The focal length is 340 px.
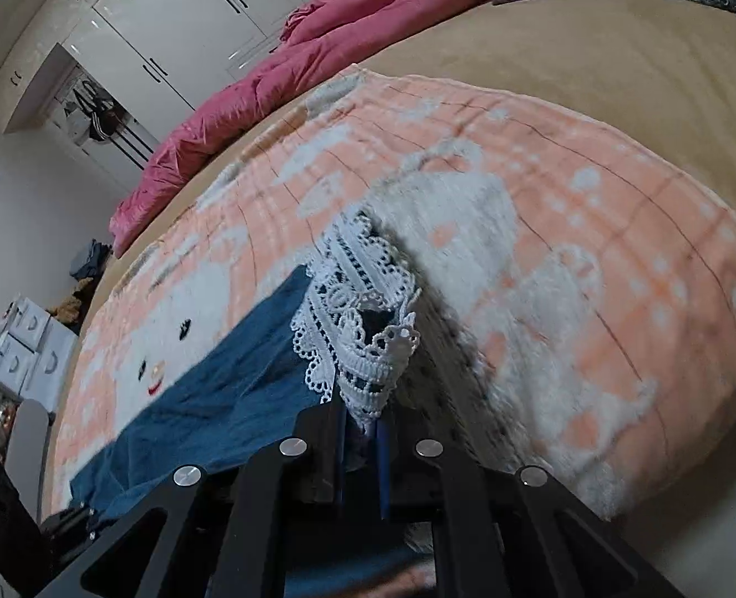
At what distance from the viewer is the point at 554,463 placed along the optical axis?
123mm

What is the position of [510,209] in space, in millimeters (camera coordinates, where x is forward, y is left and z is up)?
(209, -96, 60)

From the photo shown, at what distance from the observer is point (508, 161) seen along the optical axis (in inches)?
9.34

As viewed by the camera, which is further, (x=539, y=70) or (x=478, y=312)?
(x=539, y=70)

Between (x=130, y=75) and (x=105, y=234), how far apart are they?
1451mm

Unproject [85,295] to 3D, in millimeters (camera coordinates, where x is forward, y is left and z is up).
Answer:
(1501, 1668, 15)

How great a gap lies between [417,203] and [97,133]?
144.70 inches

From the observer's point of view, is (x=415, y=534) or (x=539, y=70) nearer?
(x=415, y=534)

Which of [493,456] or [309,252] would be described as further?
[309,252]

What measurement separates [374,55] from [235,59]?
6.634 feet

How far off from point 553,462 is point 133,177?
383.4 centimetres

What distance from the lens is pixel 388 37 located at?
66.9 cm

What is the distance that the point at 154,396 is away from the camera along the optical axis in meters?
0.350

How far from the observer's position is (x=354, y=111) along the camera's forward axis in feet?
1.541

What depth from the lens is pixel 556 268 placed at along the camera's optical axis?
0.167m

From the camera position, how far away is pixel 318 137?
48.0cm

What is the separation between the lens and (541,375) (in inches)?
5.70

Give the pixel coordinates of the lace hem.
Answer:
(363, 332)
